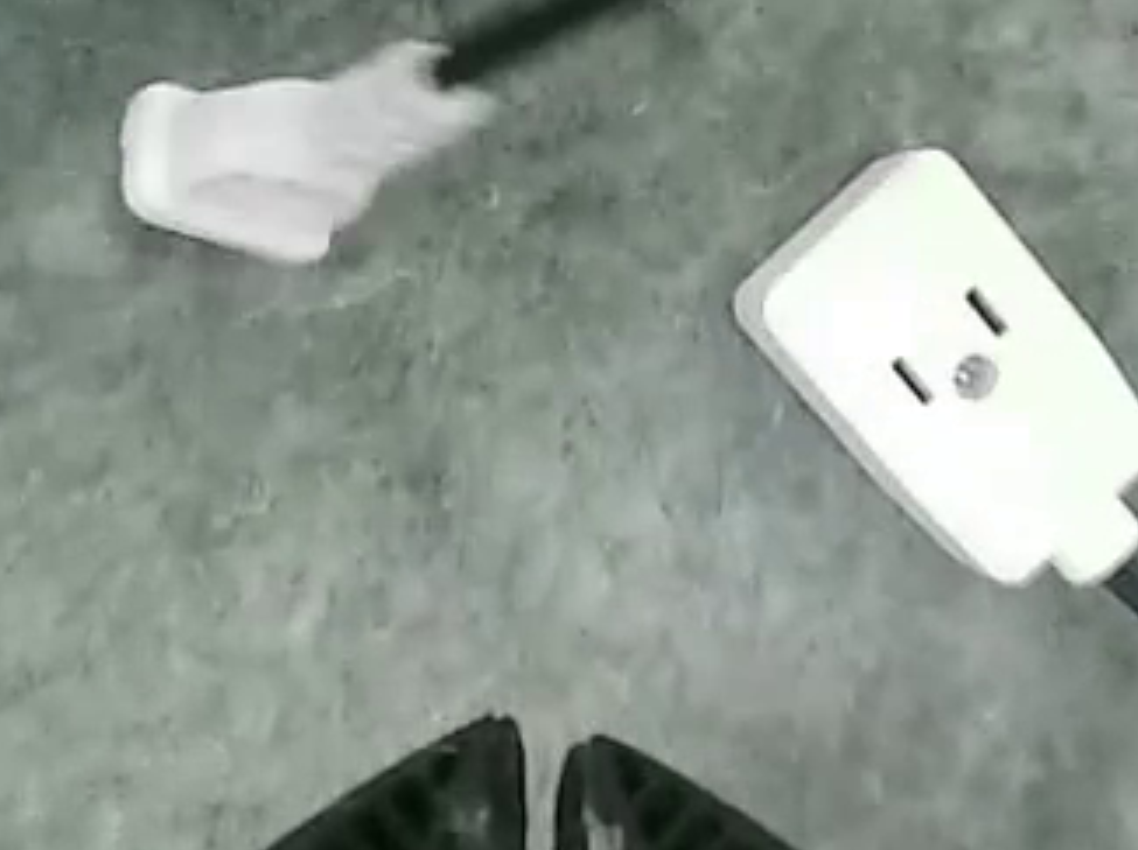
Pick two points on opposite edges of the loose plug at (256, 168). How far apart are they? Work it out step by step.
Real size ≈ 4.1 cm
Edges: (125, 192), (470, 131)
Apparent size = sqrt((470 - 125)^2 + (192 - 131)^2) = 350 px
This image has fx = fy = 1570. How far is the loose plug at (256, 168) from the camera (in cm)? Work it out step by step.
Depth = focal length * real size / apparent size = 1570 * 4.1 / 350 = 18.4 cm
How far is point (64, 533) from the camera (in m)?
0.190
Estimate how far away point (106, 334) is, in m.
0.187
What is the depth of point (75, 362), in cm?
18.7
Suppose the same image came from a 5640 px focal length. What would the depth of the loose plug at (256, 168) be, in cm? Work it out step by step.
Depth = focal length * real size / apparent size = 5640 * 4.1 / 350 = 66.1 cm
